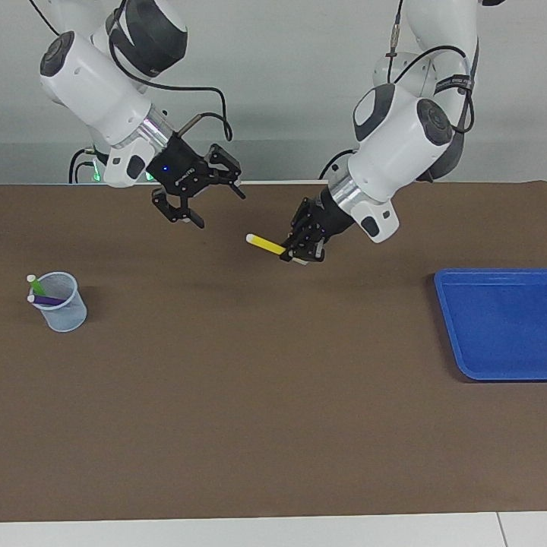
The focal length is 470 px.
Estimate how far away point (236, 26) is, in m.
1.532
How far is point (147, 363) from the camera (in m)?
0.943
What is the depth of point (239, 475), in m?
0.821
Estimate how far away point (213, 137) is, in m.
1.907
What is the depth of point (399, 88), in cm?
67.6
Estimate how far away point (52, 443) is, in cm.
84.9
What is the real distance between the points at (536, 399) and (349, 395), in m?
0.364
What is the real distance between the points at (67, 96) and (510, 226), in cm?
105.0
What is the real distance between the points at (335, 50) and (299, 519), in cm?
146.1
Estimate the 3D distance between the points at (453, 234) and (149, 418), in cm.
82.3
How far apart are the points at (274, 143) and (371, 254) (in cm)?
97.9
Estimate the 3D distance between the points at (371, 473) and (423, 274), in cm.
46.6
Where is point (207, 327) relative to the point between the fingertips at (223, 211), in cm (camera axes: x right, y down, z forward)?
-4.9, 22.4, 17.6
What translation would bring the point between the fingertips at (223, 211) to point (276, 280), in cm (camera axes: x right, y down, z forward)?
9.8, 12.5, 25.3
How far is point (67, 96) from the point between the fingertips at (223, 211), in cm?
30.6
